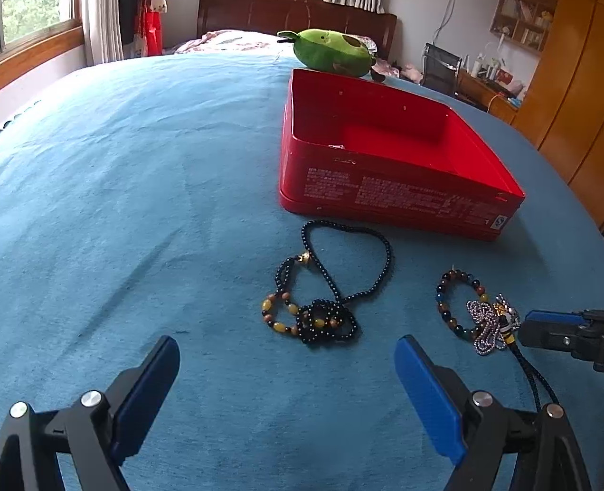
Question: What is the distance between the camera and the spot at pixel (193,73)? Roughly is fine.
Answer: It's 19 inches away.

Question: In terms of distance to the camera, which is greater: the spot at pixel (209,37) or the spot at pixel (95,56)?
Answer: That's the spot at pixel (209,37).

Question: If you measured straight from the spot at pixel (193,73) to the spot at pixel (224,146) with a ruler, what would you get? Roughly is fine.
Answer: My estimate is 13 inches.

Question: Camera distance of the spot at pixel (224,146)? Roughly is fine.
Answer: 12 inches from the camera.

